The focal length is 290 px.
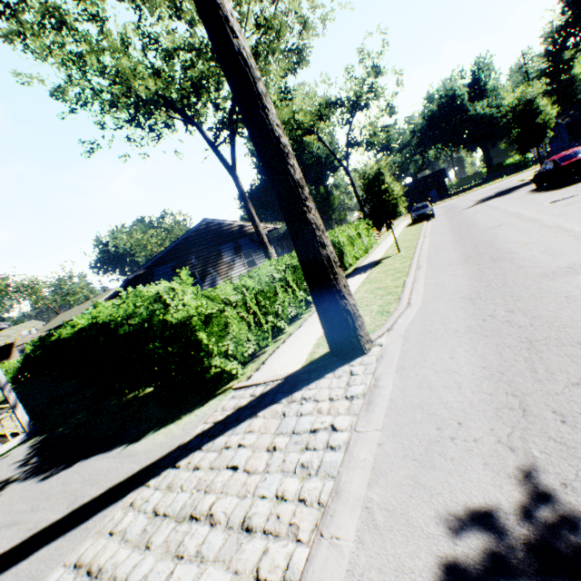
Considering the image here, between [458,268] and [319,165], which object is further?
[319,165]

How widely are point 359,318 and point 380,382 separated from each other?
1.55 meters

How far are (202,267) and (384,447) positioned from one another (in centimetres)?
1991

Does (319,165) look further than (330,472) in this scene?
Yes

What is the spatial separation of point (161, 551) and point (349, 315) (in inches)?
170

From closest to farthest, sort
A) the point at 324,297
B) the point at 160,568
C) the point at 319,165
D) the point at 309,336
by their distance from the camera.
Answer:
1. the point at 160,568
2. the point at 324,297
3. the point at 309,336
4. the point at 319,165

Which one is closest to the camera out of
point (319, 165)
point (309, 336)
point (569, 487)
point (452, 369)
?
point (569, 487)

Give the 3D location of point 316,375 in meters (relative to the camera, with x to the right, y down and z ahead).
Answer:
(0.51, 1.66, 5.69)

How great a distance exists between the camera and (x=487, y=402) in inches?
135

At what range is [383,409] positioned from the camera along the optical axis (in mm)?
3980

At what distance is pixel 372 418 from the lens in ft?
12.8

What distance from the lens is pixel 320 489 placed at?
10.3 feet

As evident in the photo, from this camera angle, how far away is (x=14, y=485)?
634 cm

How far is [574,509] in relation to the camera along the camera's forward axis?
2.13 metres

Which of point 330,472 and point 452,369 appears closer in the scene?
point 330,472

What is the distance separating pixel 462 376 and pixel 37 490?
799cm

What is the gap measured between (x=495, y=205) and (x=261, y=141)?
2014 cm

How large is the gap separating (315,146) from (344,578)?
258 ft

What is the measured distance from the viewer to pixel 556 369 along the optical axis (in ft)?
11.5

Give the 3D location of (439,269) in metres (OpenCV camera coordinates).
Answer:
(5.04, -0.72, 9.81)

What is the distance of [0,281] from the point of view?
6912cm

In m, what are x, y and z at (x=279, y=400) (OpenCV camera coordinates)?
(-0.21, 2.00, 5.28)

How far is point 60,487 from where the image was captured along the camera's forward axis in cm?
547
